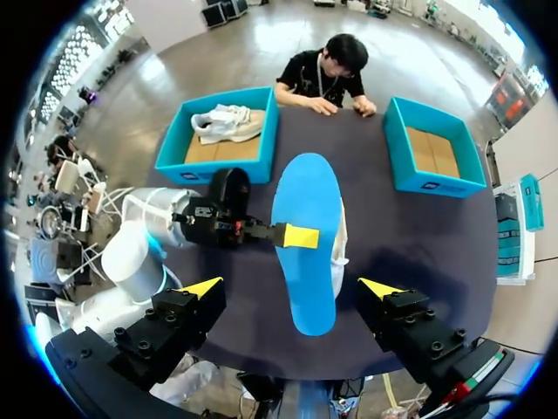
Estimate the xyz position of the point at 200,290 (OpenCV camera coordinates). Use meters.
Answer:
(-0.044, 0.037, 0.076)

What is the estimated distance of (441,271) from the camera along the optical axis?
453 millimetres

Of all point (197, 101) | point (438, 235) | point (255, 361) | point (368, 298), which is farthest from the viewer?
point (197, 101)

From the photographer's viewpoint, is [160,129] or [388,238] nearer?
[388,238]

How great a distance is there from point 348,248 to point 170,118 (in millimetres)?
2566

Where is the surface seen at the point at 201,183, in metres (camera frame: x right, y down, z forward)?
(-0.316, -0.109, 0.588)

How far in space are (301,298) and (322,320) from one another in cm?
4.8

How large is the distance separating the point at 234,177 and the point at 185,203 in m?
0.089

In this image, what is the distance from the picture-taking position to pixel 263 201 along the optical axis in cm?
55.5

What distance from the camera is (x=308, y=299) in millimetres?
220

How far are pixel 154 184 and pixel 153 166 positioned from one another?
0.351ft

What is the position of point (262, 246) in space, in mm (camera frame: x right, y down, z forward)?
(-83, 93, 526)

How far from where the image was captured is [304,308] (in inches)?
8.74

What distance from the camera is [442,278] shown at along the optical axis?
44.7cm

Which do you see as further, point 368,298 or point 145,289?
point 145,289

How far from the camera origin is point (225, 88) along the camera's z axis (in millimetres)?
1793

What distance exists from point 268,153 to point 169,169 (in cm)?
32.2

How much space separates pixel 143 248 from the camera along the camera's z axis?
217 millimetres

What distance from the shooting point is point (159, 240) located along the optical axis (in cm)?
25.1

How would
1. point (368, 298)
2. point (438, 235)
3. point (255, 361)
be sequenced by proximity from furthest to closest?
point (438, 235)
point (255, 361)
point (368, 298)

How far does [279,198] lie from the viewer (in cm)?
23.8

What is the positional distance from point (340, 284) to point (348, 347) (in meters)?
0.235
